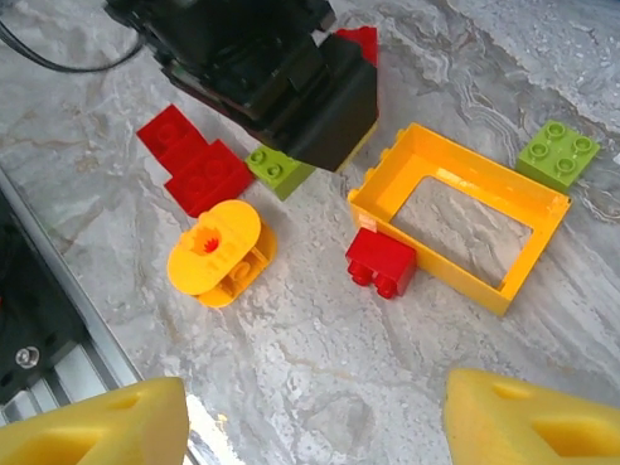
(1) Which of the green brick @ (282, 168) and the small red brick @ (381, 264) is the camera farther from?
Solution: the green brick
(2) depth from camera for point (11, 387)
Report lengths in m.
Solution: 0.304 m
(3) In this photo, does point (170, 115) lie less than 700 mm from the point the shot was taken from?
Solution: yes
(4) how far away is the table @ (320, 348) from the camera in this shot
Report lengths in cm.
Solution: 27.9 cm
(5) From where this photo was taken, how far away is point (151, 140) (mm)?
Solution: 314 mm
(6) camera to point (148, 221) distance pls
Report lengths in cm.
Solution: 34.0 cm
